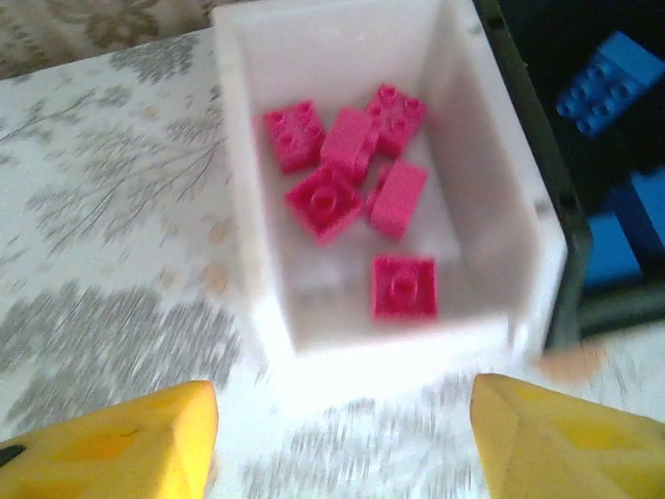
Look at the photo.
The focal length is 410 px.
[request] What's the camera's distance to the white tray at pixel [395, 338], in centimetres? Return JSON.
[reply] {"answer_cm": 17.5}
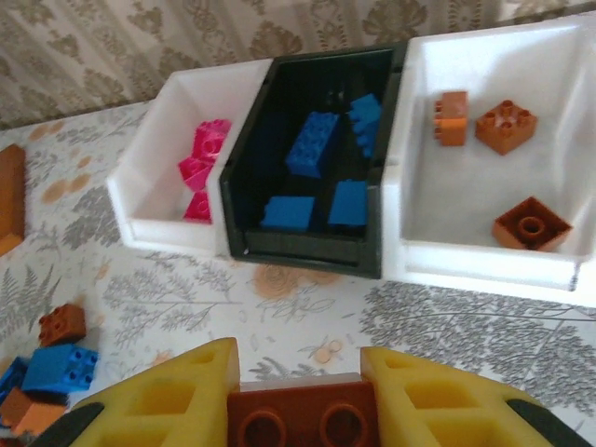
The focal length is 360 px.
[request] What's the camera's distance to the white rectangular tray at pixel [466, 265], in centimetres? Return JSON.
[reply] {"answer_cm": 21.8}
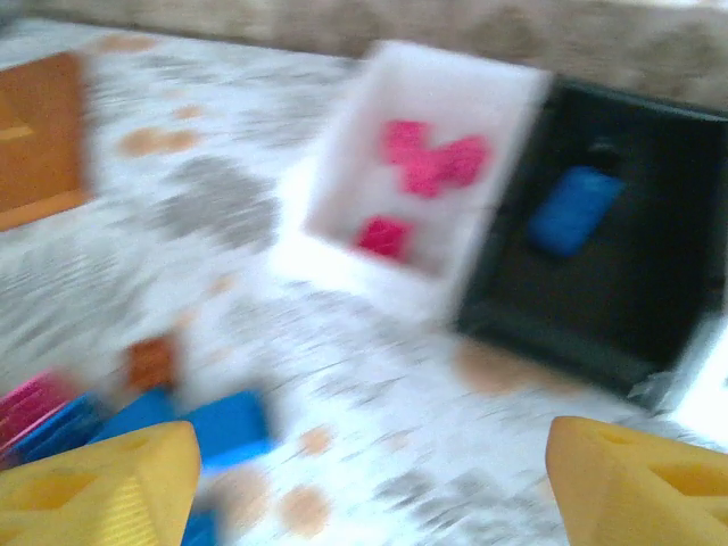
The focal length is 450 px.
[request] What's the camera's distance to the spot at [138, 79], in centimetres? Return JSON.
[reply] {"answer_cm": 46.2}
